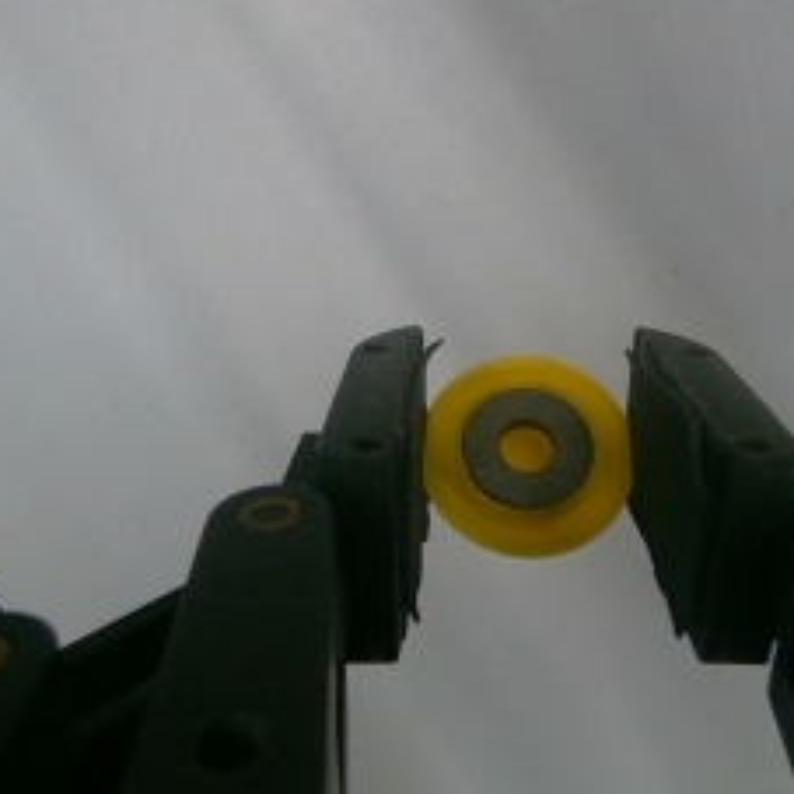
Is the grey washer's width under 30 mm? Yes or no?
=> yes
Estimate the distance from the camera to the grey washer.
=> 93 mm
